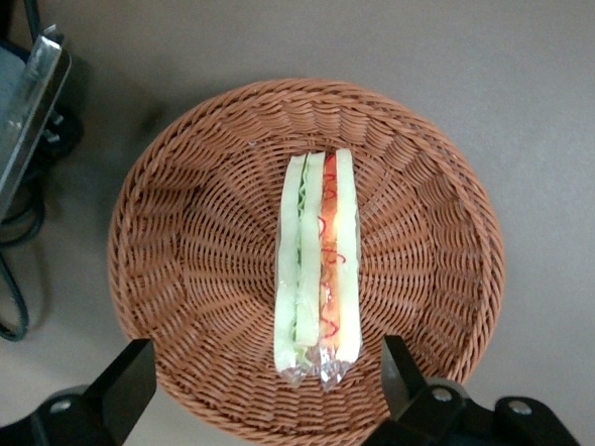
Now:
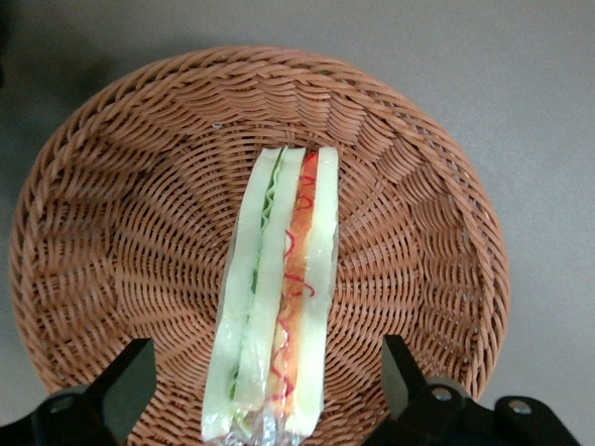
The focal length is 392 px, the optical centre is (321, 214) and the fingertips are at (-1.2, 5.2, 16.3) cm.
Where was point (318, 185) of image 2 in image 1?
[338, 179]
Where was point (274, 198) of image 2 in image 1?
[306, 193]
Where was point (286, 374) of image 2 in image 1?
[332, 319]
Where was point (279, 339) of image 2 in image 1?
[324, 296]
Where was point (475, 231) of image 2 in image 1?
[467, 200]
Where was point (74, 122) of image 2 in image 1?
[149, 154]
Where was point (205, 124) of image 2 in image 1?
[243, 143]
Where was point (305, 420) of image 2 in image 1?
[349, 351]
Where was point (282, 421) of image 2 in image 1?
[334, 351]
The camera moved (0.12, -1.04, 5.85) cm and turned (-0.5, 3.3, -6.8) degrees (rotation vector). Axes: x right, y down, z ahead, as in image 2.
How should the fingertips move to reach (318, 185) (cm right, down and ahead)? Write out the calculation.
Same point in image 1: (338, 179)
Lens distortion: small
Corrected for the turn = (338, 179) rotated by (0.5, -3.3, 6.8) degrees = (320, 177)
Shift in y = 177 - 185 = -8 px, too small to triangulate
Depth ≈ 21.3 cm
Right of the camera = (x - centre x) · depth / focal length = (318 - 321) · 21.3 / 392 = -0.2 cm
Down from the camera = (y - centre y) · depth / focal length = (185 - 214) · 21.3 / 392 = -1.6 cm
Offset = (right, down, depth) - fingertips = (-0.2, -1.6, 21.3) - (-1.2, 5.2, 16.3) = (1.0, -6.8, 5.0) cm
Is that point where the fingertips would close? no
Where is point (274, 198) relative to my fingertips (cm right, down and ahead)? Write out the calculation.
Same point in image 1: (306, 193)
Lens distortion: small
Corrected for the turn = (306, 193) rotated by (0.5, -3.3, 6.8) degrees = (286, 187)
Shift in x = 286 - 274 = 12 px
Pixels from centre = 286 - 321 = -35 px
Depth = (focal length · move right - pixels from centre · move ahead) / shift = (392 · 0.12 - (-35) · 5.85) / 12 = (47.04 - (-204.75)) / 12 = 251.79 / 12 = 21.0 cm
Right of the camera = (x - centre x) · depth / focal length = (274 - 321) · 21.0 / 392 = -2.5 cm
Down from the camera = (y - centre y) · depth / focal length = (198 - 214) · 21.0 / 392 = -0.9 cm
Offset = (right, down, depth) - fingertips = (-2.5, -0.9, 21.0) - (-1.2, 5.2, 16.3) = (-1.3, -6.1, 4.7) cm
Is that point where the fingertips would close? no
